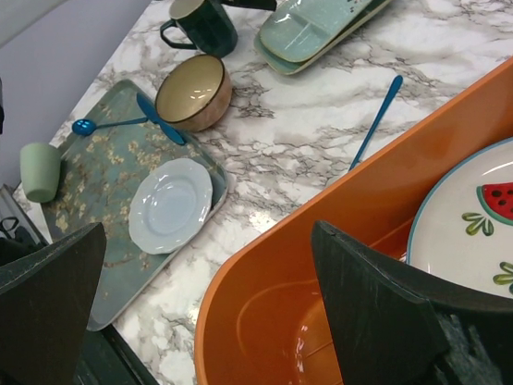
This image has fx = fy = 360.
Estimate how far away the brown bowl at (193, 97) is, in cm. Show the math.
Physical size ≈ 12.1 cm
Opposite edges: (168, 122), (224, 67)
Apparent size = sqrt((224 - 168)^2 + (122 - 67)^2) = 78 px
Depth = focal length * physical size / apparent size = 360 * 12.1 / 78 = 55.8 cm
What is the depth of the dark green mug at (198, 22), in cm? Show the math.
Physical size ≈ 12.5 cm
Opposite edges: (170, 10), (237, 40)
Apparent size = sqrt((237 - 170)^2 + (40 - 10)^2) = 73 px
Depth = focal length * physical size / apparent size = 360 * 12.5 / 73 = 61.6 cm
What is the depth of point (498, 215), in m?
0.265
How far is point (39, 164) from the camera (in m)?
0.714
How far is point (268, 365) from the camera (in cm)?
30.2
